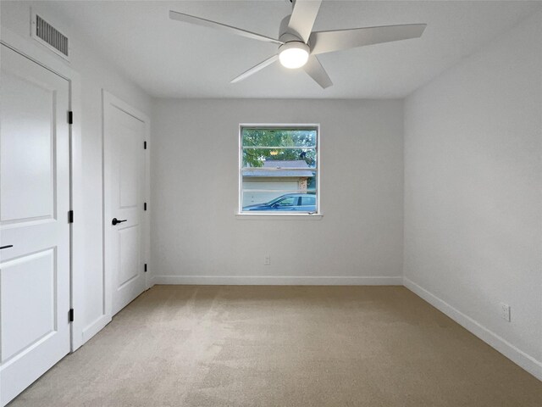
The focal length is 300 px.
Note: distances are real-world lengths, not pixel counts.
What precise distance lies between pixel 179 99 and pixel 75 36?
5.43 ft

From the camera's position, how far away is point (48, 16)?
2.04 metres

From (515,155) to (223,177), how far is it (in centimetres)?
303

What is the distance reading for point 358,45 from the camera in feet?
5.93

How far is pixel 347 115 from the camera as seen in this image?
13.1ft

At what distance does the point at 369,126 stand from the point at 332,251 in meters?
1.74

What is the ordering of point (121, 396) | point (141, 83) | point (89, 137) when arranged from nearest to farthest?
point (121, 396) → point (89, 137) → point (141, 83)

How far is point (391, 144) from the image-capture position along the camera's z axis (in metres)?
3.99

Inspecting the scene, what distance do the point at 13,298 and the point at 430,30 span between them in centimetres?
341

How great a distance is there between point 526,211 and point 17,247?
339 centimetres

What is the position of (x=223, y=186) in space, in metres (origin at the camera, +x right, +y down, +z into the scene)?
(-0.64, -0.22, 3.98)

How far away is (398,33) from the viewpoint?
1.64 metres

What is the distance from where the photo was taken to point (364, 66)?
2.95 meters

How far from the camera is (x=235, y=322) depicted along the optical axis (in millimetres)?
2846

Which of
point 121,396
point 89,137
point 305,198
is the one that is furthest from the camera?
point 305,198

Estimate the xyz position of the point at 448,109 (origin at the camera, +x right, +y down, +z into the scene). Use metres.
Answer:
(1.80, -0.95, 3.01)

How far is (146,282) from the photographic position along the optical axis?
379 cm

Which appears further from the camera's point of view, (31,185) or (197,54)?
(197,54)

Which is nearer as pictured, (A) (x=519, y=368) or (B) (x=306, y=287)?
(A) (x=519, y=368)

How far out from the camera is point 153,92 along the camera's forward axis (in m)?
3.71

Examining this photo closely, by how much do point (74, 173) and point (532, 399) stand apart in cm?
344

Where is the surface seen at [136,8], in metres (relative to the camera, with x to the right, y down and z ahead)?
(-0.92, -1.34, 2.05)

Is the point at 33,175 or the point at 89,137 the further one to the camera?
the point at 89,137
